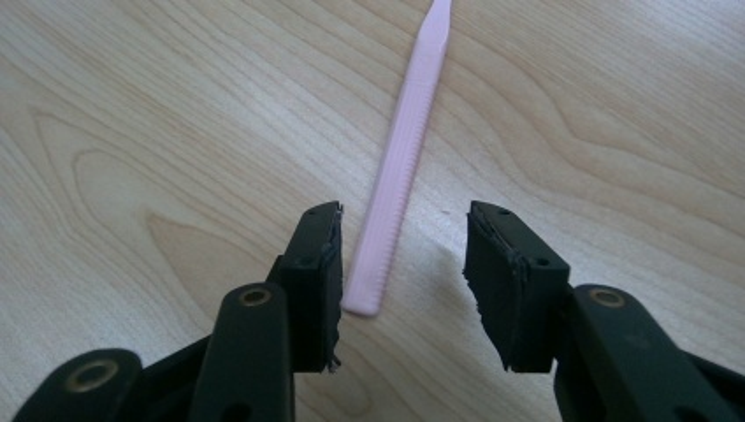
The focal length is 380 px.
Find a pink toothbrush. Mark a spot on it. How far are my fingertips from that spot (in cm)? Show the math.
Where the fingertips would meet: pixel (402, 232), depth ≈ 11.2 cm
Pink toothbrush: pixel (378, 240), depth ≈ 13.4 cm
Forward = object depth - fingertip depth = 13.4 - 11.2 = 2.2 cm
Right of the fingertips ≈ -0.6 cm
Down from the fingertips ≈ 0.4 cm
Distance = √(forward² + right² + down²) = √(2.2² + (-0.6)² + 0.4²) = 2.3 cm
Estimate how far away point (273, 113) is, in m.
0.150
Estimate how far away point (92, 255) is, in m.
0.137
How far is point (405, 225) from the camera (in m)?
0.135
